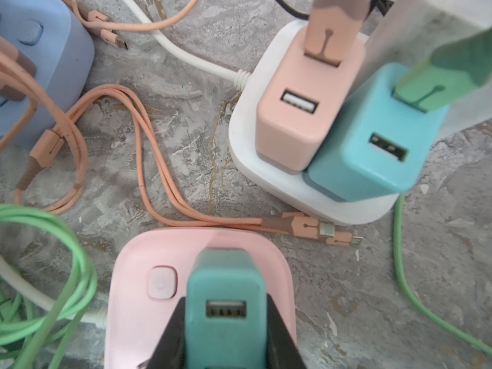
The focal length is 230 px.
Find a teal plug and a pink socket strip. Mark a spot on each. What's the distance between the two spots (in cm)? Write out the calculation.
Teal plug: at (225, 283), depth ≈ 6.9 cm
Pink socket strip: at (134, 318), depth ≈ 11.6 cm
Gap across the image ≈ 5.8 cm
Depth gap = 11.6 - 6.9 = 4.7 cm
Straight-line distance = sqrt(gap across the image^2 + depth gap^2) = sqrt(5.8^2 + 4.7^2) = 7.5 cm
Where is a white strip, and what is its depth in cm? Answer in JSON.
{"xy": [361, 211], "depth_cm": 11.5}
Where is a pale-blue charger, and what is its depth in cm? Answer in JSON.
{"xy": [371, 140], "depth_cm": 7.7}
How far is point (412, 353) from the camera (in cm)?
13.1
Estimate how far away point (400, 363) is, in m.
0.130
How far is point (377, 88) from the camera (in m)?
0.077
